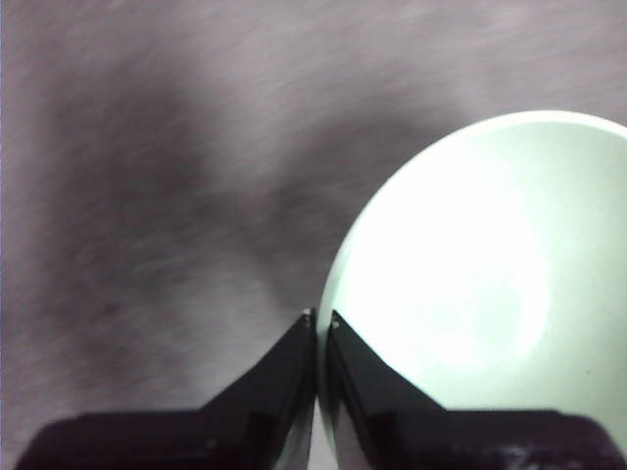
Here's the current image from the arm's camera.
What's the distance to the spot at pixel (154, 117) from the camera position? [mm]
203 mm.
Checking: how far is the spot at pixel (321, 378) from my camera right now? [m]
0.117 m.
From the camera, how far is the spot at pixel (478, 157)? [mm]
132 mm.
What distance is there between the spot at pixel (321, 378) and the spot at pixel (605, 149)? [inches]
4.0 in.
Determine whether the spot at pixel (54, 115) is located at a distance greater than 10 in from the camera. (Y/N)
N.
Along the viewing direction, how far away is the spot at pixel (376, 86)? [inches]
9.3 in.
